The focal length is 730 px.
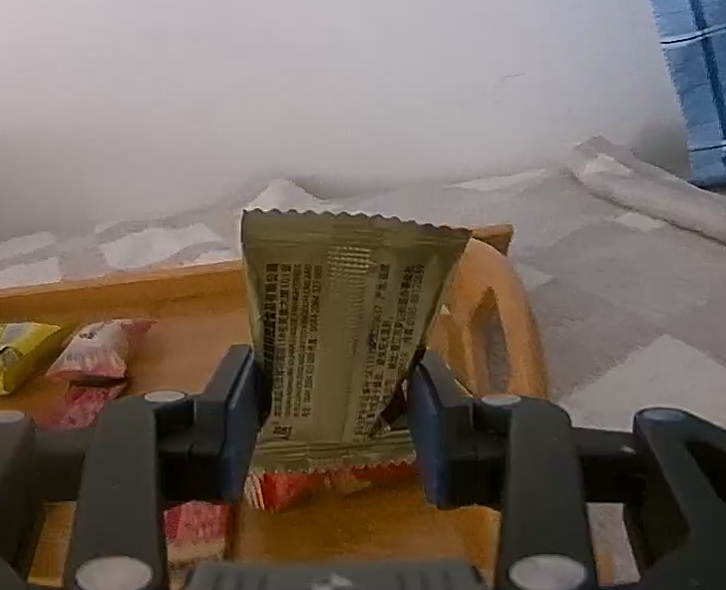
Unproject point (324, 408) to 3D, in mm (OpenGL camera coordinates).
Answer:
(-7, -21, -137)

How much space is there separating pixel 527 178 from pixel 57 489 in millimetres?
538

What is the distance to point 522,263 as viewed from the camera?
1.413 feet

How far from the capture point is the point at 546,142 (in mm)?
622

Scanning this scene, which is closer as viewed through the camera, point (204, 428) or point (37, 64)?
point (204, 428)

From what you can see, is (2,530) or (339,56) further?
(339,56)

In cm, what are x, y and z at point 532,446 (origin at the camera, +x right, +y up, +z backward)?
(2.0, -1.9, -8.7)

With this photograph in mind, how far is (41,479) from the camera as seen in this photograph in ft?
0.287

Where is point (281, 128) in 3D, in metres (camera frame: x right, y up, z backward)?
(-0.072, 0.147, -0.642)

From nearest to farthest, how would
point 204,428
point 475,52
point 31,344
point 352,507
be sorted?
point 204,428
point 352,507
point 31,344
point 475,52

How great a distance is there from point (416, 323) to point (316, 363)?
1.9 centimetres

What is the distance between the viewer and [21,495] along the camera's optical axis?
8.0 cm

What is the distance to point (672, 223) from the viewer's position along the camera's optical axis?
1.472 feet

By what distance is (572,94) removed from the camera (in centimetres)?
59.9

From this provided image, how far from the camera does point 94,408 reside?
1.061 feet

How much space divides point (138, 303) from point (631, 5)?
45.1 centimetres

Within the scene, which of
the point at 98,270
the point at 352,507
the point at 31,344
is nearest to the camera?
the point at 352,507

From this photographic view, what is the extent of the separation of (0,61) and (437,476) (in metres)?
0.689

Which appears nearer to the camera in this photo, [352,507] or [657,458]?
[657,458]

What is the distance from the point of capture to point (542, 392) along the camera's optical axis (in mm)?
251

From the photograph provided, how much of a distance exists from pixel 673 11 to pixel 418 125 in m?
0.240

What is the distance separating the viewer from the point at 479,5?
57.3cm

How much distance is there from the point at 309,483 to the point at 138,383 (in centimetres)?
14.5
